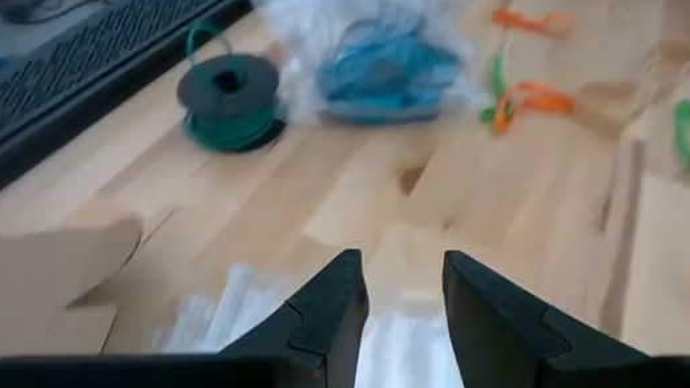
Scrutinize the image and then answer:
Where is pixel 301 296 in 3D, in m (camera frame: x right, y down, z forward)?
(-0.008, 0.018, 0.078)

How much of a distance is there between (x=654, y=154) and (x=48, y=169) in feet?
1.363

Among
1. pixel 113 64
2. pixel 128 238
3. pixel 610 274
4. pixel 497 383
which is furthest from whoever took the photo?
pixel 113 64

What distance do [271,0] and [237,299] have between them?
0.273 meters

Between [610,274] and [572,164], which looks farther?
[572,164]

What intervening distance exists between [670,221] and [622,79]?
149mm

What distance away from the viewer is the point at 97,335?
166 mm

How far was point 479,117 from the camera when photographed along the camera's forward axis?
318 mm

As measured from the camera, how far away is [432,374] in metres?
0.201

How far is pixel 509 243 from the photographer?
247 mm

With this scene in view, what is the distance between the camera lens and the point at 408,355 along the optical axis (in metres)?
0.207

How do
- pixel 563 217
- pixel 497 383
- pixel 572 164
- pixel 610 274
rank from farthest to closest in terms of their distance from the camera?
pixel 572 164
pixel 563 217
pixel 610 274
pixel 497 383

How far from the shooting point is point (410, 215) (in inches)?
10.32

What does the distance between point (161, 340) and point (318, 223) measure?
0.103 m

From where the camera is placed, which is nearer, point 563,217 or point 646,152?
point 563,217

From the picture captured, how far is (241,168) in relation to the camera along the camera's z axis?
0.956 ft

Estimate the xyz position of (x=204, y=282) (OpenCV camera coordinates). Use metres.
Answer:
(-0.076, 0.048, 0.237)

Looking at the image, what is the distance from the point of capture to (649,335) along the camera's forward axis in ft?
0.687

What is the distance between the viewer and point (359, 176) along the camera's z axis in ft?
0.933

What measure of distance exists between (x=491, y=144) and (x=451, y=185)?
0.167ft

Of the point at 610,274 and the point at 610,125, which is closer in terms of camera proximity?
the point at 610,274

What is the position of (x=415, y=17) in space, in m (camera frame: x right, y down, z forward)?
(0.059, -0.146, 0.355)

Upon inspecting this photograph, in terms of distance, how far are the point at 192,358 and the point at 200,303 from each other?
206 mm
